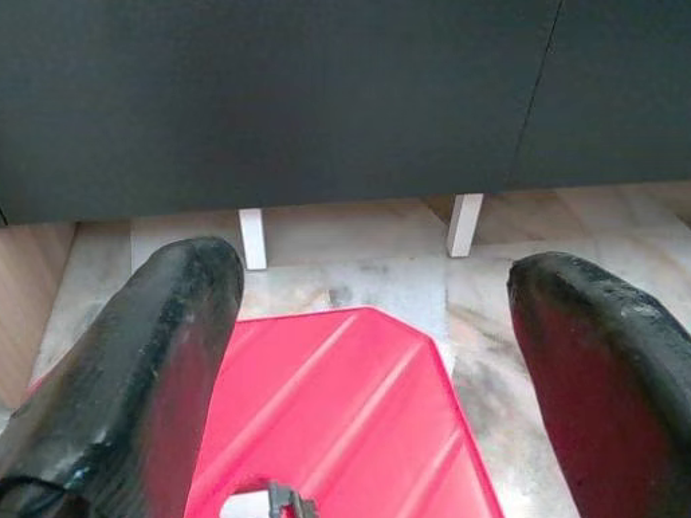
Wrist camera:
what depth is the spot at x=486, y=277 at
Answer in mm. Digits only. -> 1013
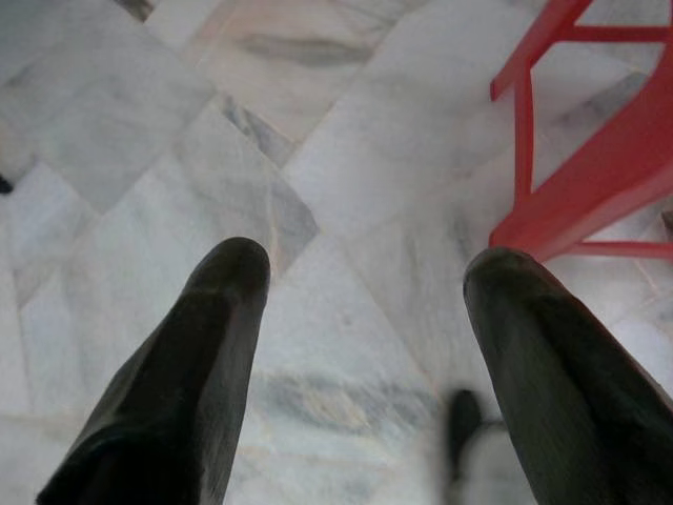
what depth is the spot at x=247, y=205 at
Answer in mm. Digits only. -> 731
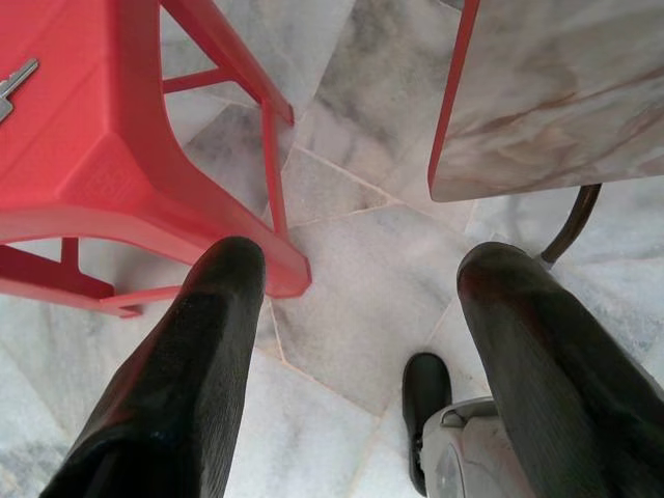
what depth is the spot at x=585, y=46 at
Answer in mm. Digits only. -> 196
